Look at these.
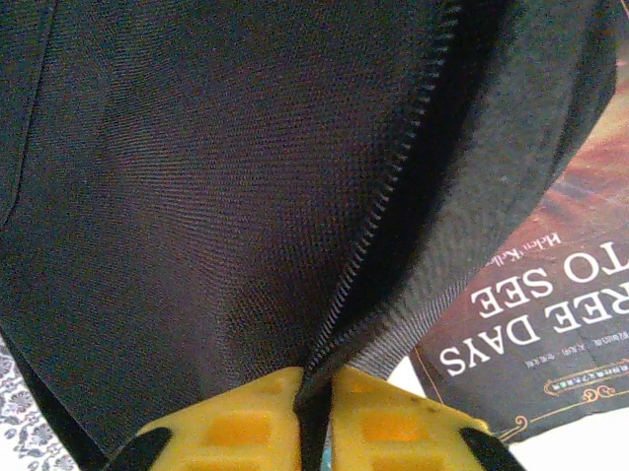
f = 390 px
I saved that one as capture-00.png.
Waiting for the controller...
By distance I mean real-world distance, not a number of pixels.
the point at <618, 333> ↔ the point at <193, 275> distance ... 17.9 centimetres
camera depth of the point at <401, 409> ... 7.0 centimetres
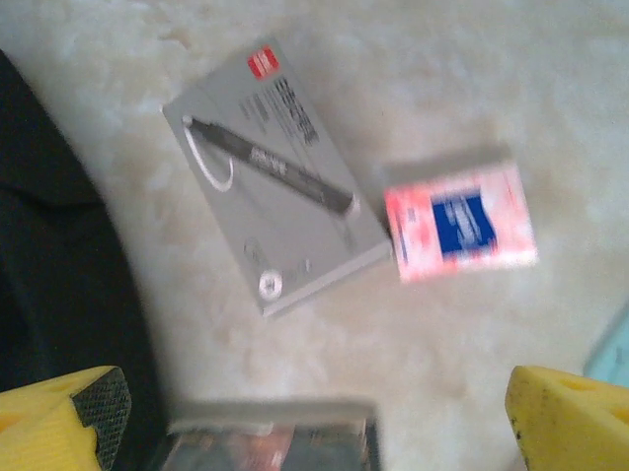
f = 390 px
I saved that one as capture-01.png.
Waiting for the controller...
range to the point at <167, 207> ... 28.0 centimetres
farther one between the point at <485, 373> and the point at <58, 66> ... The point at <58, 66>
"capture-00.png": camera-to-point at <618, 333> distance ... 16.6 centimetres
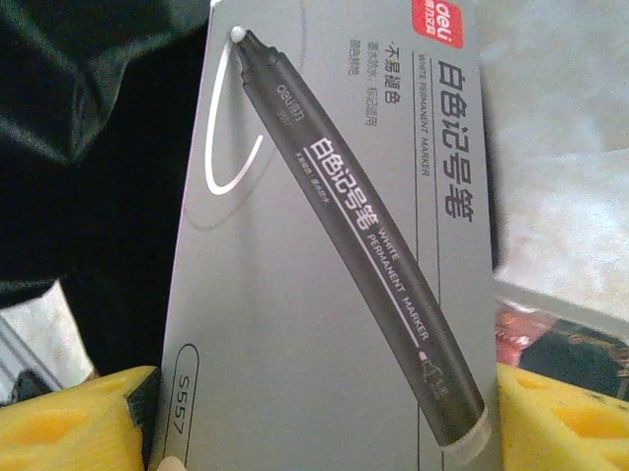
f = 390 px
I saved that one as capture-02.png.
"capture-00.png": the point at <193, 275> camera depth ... 13.9 centimetres
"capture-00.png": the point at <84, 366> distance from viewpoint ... 18.2 centimetres
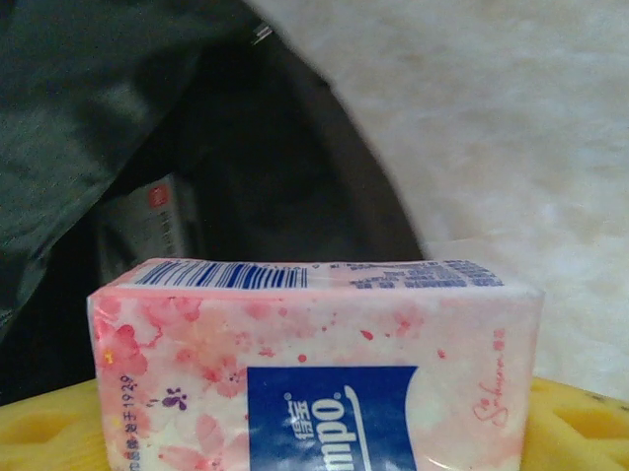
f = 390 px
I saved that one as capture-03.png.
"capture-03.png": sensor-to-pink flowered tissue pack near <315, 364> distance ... 6.1 centimetres
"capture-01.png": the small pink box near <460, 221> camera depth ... 21.0 centimetres
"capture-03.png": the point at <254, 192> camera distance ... 27.1 centimetres
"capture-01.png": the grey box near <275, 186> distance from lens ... 22.5 centimetres
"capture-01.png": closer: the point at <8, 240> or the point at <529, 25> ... The point at <8, 240>
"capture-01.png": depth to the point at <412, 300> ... 24.0 centimetres
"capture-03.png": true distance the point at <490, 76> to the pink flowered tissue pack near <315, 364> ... 36.3 centimetres
